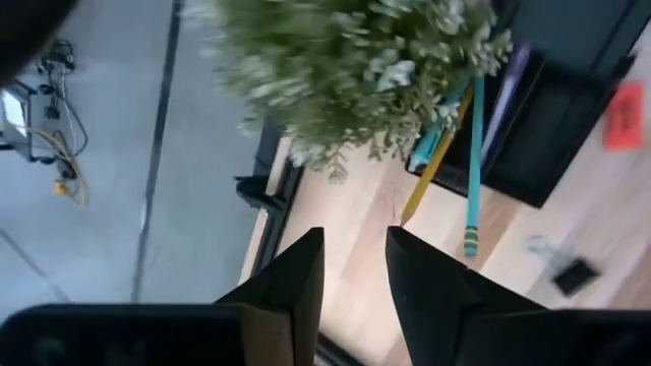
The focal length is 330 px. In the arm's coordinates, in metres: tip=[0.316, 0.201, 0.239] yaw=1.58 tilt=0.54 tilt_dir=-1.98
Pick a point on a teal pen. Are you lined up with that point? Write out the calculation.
Teal pen: at (475, 173)
Spot straight below the gripper: (460, 175)
Gap right in the picture ≈ 0.022 m
Gap up in the picture ≈ 0.013 m
Picture right, in the arm's axes = (cos(yaw), sin(yaw)) = (cos(1.58), sin(1.58)) = (-0.009, 1.000)
Picture up, in the arm's axes = (-sin(yaw), cos(yaw)) = (-1.000, -0.009)
Move = gap right × picture right + gap up × picture up = 0.022 × (-0.009, 1.000) + 0.013 × (-1.000, -0.009) = (-0.013, 0.022) m
Goal = tip + move = (0.316, 0.201) + (-0.013, 0.022) = (0.303, 0.223) m
Distance to move = √((-0.013)² + 0.022²) = 0.026 m
Lined up (within 0.02 m)? 0.026 ≥ 0.02, so no
